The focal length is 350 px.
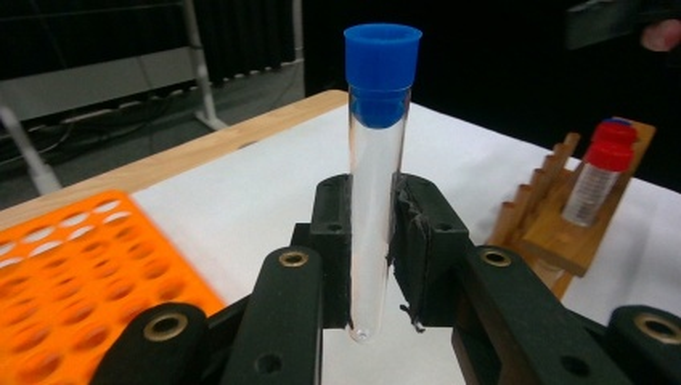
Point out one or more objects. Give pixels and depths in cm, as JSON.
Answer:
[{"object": "red-capped tube", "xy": [599, 172], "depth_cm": 19.8}, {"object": "stepped wooden rack", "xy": [562, 223], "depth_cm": 21.4}]

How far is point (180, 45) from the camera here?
191.0 centimetres

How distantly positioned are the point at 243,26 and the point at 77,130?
112.5cm

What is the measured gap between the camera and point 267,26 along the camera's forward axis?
232.5 centimetres

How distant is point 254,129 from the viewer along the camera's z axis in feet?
1.723

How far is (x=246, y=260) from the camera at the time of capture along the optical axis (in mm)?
294

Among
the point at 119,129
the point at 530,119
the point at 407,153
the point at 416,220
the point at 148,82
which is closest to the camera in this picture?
the point at 416,220

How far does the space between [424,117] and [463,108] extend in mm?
549

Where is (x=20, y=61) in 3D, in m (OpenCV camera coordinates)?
(-1.307, -0.537, 1.414)

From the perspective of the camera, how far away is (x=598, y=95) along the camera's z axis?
75.4 cm

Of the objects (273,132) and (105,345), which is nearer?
(105,345)

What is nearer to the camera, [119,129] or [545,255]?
[545,255]

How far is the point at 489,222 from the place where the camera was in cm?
34.3

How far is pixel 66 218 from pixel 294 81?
7.486 ft

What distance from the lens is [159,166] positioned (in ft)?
1.437

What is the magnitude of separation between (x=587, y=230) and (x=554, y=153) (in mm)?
131

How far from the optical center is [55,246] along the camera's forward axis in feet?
0.782

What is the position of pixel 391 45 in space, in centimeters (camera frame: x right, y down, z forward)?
(0.9, -2.6, 6.1)
